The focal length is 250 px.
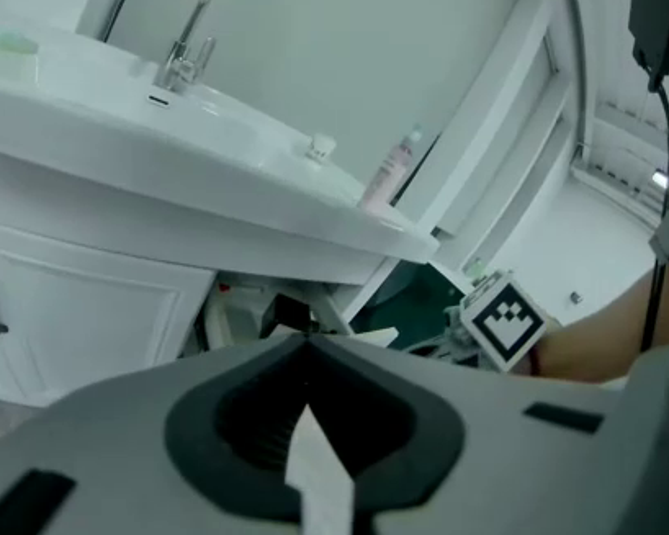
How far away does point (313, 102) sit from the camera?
803 mm

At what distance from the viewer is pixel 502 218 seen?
8.405 ft

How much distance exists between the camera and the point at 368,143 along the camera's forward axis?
3.530 ft

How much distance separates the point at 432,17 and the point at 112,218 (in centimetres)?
138.6

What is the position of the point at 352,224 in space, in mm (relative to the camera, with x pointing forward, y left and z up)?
(296, -22, 51)

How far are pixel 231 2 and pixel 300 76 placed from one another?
0.345 meters

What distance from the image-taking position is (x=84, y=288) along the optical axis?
208 millimetres

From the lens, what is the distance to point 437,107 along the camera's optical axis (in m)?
1.124

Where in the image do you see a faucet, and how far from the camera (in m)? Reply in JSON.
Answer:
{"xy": [192, 25], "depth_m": 0.297}

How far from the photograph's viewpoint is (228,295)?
43.8 centimetres

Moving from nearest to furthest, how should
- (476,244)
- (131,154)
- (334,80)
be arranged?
1. (131,154)
2. (334,80)
3. (476,244)

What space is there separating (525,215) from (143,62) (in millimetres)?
3384

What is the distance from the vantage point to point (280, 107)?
29.80 inches

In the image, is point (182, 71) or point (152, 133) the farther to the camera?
point (182, 71)

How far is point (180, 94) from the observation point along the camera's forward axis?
1.300 feet

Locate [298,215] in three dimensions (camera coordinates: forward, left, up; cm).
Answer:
(24.4, 3.6, 5.3)

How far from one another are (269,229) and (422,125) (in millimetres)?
1265

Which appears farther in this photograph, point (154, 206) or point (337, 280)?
point (337, 280)
